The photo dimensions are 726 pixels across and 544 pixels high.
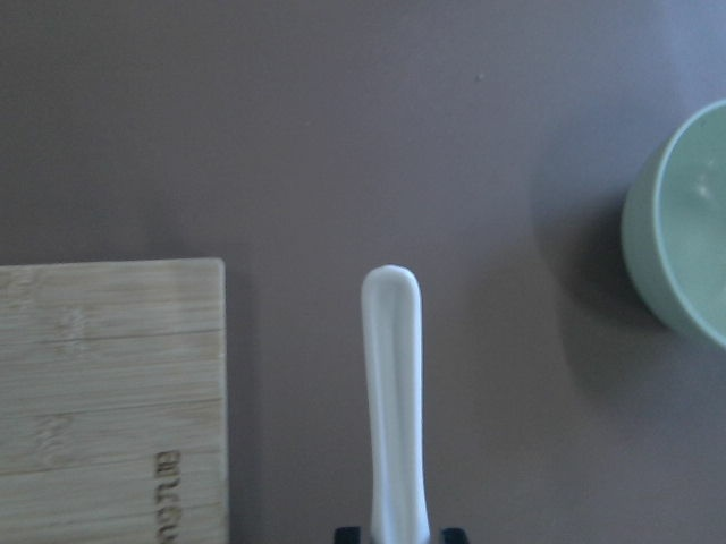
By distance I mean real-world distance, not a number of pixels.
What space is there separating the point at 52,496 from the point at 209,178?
16.2 cm

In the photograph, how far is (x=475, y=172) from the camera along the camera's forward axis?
29.9 cm

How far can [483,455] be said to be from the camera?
0.282 meters

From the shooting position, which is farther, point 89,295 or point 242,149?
point 242,149

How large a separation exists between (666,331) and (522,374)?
9.8 cm

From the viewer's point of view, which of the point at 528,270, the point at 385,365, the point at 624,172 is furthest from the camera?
the point at 624,172

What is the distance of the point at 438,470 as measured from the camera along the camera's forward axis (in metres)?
0.276

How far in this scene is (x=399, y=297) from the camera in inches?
6.23

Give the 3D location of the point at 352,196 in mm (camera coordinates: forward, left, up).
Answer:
(283, 6, 42)

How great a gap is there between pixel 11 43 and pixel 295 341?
0.201m

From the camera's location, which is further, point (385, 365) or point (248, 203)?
point (248, 203)

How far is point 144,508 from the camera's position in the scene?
0.237 metres

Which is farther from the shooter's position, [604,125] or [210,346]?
[604,125]

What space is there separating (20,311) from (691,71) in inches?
16.15

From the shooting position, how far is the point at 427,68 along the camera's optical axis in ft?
0.987

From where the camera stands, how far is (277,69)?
0.282m

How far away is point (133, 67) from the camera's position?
0.872 ft

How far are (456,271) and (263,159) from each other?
0.120m

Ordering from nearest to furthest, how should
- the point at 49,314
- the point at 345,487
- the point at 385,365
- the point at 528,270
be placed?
the point at 385,365 → the point at 49,314 → the point at 345,487 → the point at 528,270

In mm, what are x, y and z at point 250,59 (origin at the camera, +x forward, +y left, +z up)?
(280, 60, 114)

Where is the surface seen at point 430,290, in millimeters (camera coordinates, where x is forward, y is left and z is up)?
(287, -36, -8)

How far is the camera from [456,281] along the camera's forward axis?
290 mm

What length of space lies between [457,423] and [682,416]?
0.141 m
